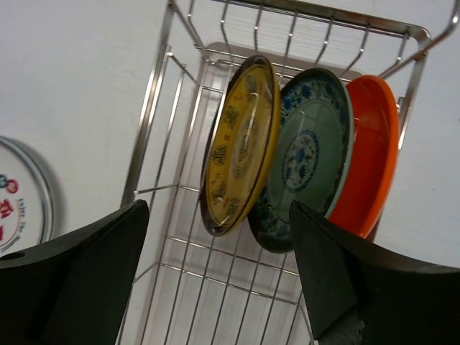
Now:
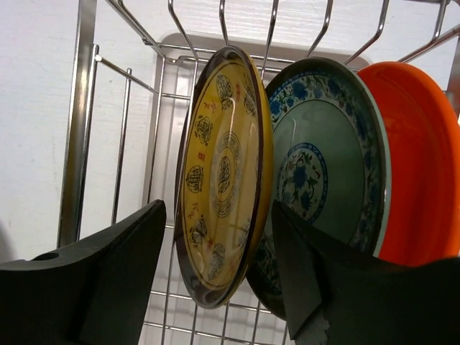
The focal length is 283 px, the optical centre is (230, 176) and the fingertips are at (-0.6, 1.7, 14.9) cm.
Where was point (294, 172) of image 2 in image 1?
[296, 152]
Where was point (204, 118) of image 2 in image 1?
[232, 108]
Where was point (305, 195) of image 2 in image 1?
[302, 167]
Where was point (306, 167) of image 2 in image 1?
[305, 147]
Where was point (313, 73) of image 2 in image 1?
[316, 79]
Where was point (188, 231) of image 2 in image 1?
[210, 194]
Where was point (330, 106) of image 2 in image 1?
[326, 103]
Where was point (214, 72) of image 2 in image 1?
[245, 72]
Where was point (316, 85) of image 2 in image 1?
[318, 88]
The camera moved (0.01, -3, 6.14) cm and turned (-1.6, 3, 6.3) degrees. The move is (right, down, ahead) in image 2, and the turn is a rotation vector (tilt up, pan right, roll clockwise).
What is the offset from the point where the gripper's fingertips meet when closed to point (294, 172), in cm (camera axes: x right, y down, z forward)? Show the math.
In image 1: (296, 152)
Lens distortion: small
Corrected for the turn = (296, 152) rotated by (1.6, -3, -6.3) degrees = (277, 138)
Shift in y = 138 - 172 = -34 px
Pixels from centre = 138 - 176 = -38 px
Depth = (focal length × move down - pixels from centre × move ahead) / shift = (283 × (-3) - (-38) × 6.14) / (-34) = (-849 - (-233.32)) / (-34) = -615.68 / (-34) = 18.1 cm
Right of the camera = (x - centre x) × depth / focal length = (294 - 230) × 18.1 / 283 = 4.1 cm
Down from the camera = (y - centre y) × depth / focal length = (172 - 176) × 18.1 / 283 = -0.3 cm
Offset = (right, down, depth) - fingertips = (4.1, -0.3, 18.1) - (-0.6, 1.7, 14.9) = (4.7, -2.0, 3.2) cm
Between the fingers? no
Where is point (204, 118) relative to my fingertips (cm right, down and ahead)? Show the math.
In image 1: (232, 108)
Lens distortion: small
Corrected for the turn = (232, 108) rotated by (1.6, -3, -6.3) degrees = (209, 100)
Shift in y = 100 - 118 = -18 px
Pixels from centre = 100 - 176 = -76 px
Depth = (focal length × move down - pixels from centre × move ahead) / shift = (283 × (-3) - (-76) × 6.14) / (-18) = (-849 - (-466.64)) / (-18) = -382.36 / (-18) = 21.2 cm
Right of the camera = (x - centre x) × depth / focal length = (204 - 230) × 21.2 / 283 = -1.9 cm
Down from the camera = (y - centre y) × depth / focal length = (118 - 176) × 21.2 / 283 = -4.3 cm
Offset = (right, down, depth) - fingertips = (-1.9, -4.3, 21.2) - (-0.6, 1.7, 14.9) = (-1.3, -6.0, 6.3) cm
Between the fingers? no
